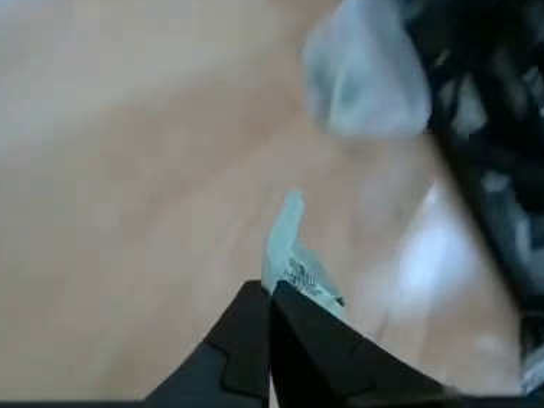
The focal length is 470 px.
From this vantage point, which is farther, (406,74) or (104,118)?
(406,74)

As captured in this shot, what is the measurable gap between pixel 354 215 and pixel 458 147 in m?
0.301

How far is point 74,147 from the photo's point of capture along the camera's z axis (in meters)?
0.162

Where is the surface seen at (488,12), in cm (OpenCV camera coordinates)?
(21.8, -19.5, 50.4)

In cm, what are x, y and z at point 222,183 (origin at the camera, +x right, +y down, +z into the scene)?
(-2.4, -1.0, 22.6)

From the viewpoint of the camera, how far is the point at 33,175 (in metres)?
0.146

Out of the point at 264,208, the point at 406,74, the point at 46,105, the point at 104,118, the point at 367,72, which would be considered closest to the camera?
the point at 46,105

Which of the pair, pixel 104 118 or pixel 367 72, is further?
pixel 367 72

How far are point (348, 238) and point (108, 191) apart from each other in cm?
18.6

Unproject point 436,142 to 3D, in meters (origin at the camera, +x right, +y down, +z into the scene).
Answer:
(0.192, -0.073, 0.580)

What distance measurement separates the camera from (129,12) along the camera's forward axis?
213mm

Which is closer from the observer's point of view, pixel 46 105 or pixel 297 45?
pixel 46 105

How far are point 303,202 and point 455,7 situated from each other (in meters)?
0.356

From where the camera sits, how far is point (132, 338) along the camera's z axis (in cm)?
15.6

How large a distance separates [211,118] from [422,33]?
39.2cm

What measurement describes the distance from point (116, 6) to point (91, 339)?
0.149 m

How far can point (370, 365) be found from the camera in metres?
0.067

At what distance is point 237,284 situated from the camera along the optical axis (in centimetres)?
20.9

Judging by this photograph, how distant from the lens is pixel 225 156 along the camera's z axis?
236 millimetres

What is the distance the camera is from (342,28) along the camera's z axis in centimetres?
31.0

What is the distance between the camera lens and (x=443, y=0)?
1.721 ft

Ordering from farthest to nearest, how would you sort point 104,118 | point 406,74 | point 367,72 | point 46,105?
point 406,74, point 367,72, point 104,118, point 46,105

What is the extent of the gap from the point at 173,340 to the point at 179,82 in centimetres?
12.4
